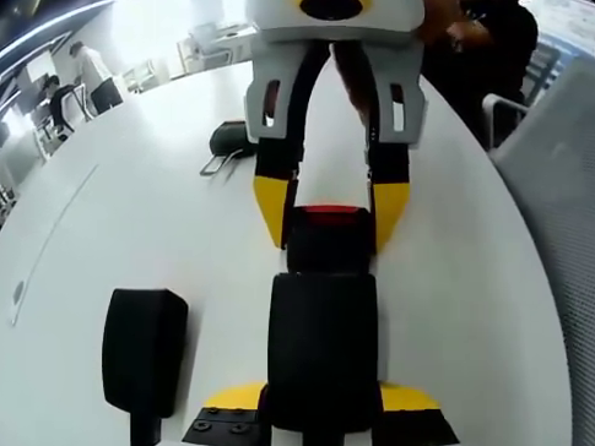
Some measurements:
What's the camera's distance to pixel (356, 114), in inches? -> 11.5 in
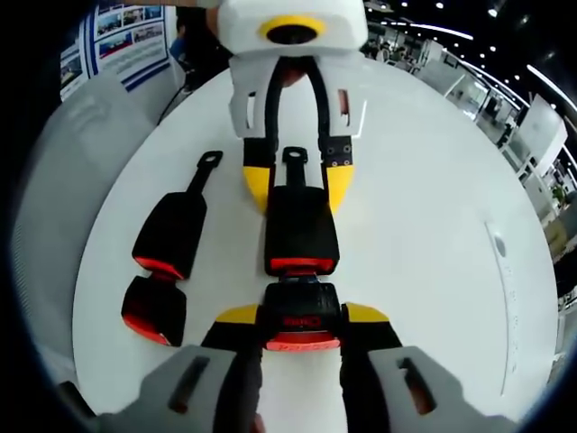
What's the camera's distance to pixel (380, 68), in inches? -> 30.1 in
